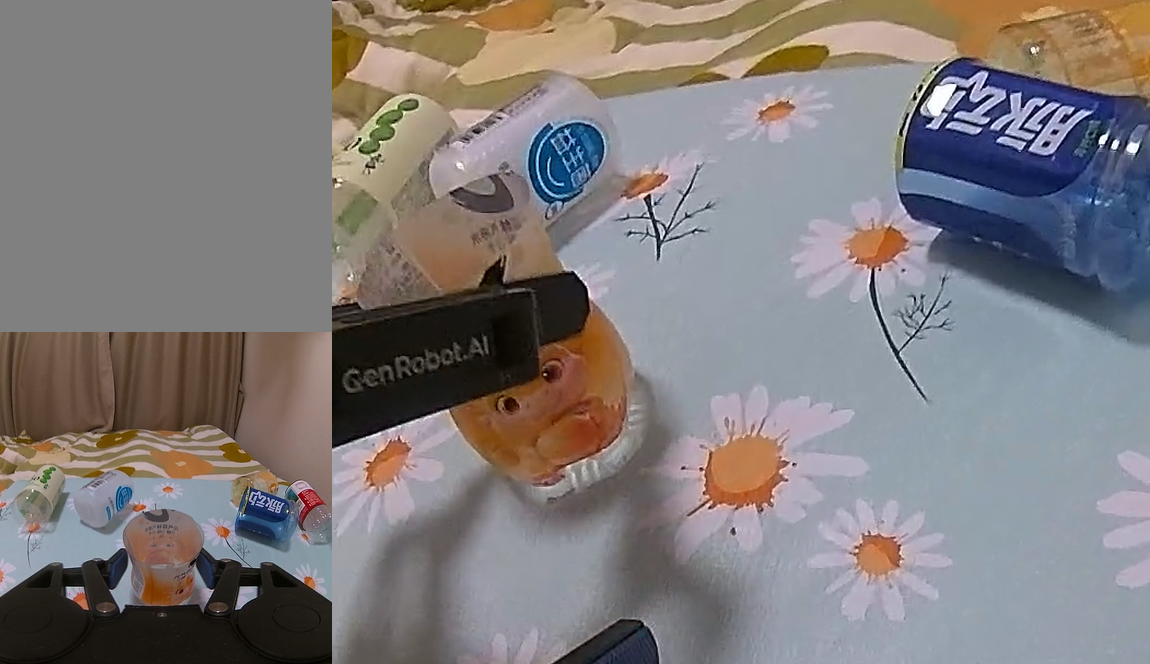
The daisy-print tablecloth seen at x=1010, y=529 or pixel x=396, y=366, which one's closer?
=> pixel x=396, y=366
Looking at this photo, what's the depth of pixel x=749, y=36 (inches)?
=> about 35.8 inches
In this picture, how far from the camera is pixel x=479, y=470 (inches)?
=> about 10.9 inches
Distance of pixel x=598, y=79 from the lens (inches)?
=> about 38.9 inches
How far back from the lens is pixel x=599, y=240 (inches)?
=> about 14.1 inches
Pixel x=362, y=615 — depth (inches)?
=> about 9.7 inches
